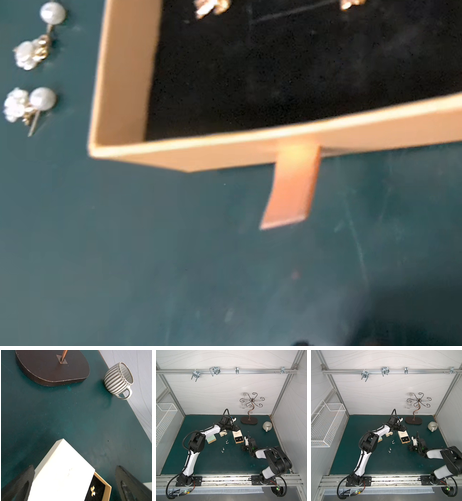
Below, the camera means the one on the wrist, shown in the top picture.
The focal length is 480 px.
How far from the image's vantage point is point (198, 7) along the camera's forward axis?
11.9cm

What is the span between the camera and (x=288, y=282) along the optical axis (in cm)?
11.9

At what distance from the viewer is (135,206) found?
15.7 centimetres

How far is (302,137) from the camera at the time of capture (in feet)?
0.280

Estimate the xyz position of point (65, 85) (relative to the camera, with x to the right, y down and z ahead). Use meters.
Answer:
(-0.060, -0.032, 0.192)

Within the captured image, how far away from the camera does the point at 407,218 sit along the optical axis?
10.2 centimetres

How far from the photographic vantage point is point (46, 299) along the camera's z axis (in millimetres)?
177

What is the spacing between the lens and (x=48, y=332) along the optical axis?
0.174 m

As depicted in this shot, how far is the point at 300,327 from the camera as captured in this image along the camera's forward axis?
11.5 centimetres

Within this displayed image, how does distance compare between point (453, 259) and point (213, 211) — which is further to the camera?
point (213, 211)

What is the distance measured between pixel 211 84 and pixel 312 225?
3.9 cm

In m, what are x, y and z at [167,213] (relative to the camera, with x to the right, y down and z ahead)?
(-0.017, 0.010, 0.148)

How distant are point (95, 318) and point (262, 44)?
98 mm

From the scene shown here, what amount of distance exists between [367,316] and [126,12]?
88 mm

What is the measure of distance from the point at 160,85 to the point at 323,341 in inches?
2.70

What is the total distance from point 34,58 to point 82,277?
8.7cm

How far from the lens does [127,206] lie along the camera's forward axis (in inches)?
6.26

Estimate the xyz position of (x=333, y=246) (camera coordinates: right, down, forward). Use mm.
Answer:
(25, 15, 112)
